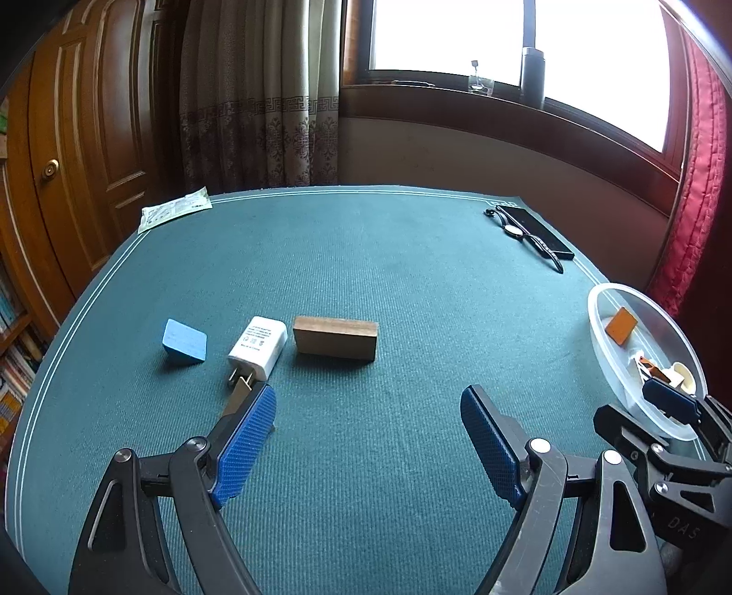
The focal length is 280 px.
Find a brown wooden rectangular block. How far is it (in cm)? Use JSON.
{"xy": [336, 338], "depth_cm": 19.4}
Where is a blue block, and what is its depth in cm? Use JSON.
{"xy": [184, 343], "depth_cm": 18.6}
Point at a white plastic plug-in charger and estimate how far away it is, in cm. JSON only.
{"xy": [255, 354], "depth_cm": 17.8}
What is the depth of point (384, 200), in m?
0.446
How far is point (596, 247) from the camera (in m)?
0.568
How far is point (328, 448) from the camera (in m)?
0.156
